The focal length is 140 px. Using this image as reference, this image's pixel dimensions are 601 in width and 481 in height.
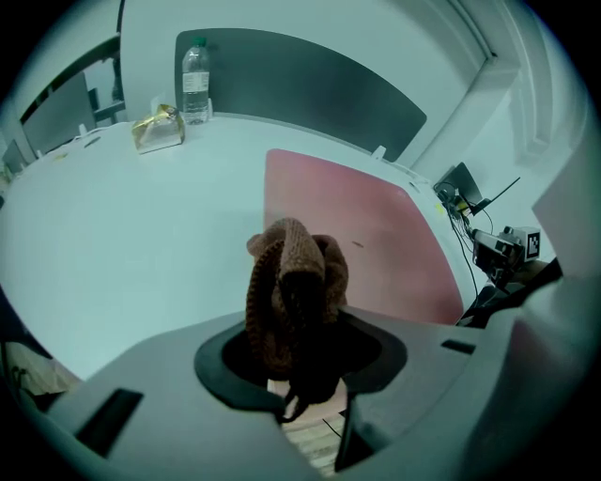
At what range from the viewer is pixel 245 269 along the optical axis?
128 mm

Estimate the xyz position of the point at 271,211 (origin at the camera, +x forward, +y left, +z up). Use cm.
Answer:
(17.4, 3.5, 3.5)

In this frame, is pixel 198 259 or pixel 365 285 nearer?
pixel 198 259

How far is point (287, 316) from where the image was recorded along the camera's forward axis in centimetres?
6.8

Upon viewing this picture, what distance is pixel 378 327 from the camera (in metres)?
0.059

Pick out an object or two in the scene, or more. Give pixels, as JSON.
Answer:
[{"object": "cloth", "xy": [292, 283]}, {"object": "gold packet", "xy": [158, 131]}, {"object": "water bottle", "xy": [194, 80]}]

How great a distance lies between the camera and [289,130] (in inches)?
13.95

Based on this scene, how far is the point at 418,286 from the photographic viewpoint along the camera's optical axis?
0.187 m

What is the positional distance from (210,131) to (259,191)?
24.3cm

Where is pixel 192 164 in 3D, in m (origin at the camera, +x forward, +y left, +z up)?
(0.177, 0.169, 0.118)

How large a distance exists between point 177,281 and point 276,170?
0.687 feet

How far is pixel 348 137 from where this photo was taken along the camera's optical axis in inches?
15.87

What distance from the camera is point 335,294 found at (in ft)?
0.279

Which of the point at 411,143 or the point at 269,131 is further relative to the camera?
the point at 411,143

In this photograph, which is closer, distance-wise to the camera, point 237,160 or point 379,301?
point 379,301

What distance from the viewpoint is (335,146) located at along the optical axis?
0.390 metres

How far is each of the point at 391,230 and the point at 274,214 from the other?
212 millimetres

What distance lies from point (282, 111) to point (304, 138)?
4.23 inches
